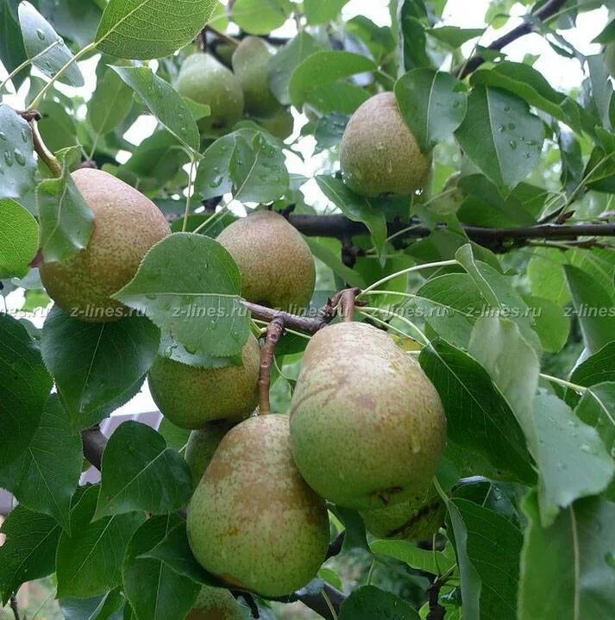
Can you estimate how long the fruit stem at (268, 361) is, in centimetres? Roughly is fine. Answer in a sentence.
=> The maximum extent of the fruit stem at (268, 361) is roughly 5 centimetres.
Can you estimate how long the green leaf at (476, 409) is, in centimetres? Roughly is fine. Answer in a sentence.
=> The maximum extent of the green leaf at (476, 409) is roughly 8 centimetres.
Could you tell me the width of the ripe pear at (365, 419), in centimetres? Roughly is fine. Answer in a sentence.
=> The width of the ripe pear at (365, 419) is 7 centimetres.
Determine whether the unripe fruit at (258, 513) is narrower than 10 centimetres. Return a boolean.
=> True
